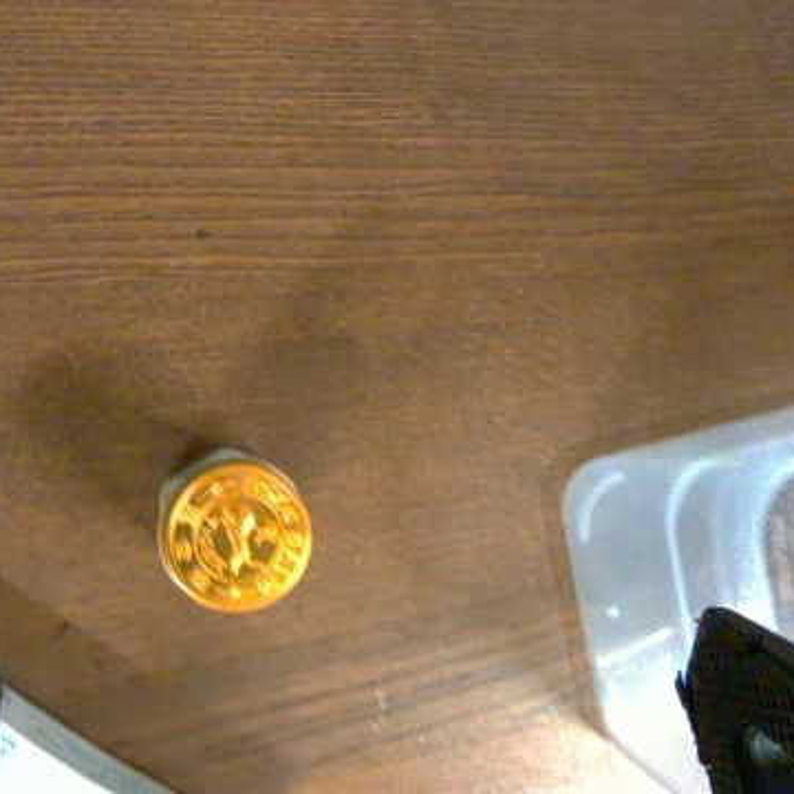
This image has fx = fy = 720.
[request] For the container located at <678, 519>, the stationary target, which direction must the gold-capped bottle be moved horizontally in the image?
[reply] right
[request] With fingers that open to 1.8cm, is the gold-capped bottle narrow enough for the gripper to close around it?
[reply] no
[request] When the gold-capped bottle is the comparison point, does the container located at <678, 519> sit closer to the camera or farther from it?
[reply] farther
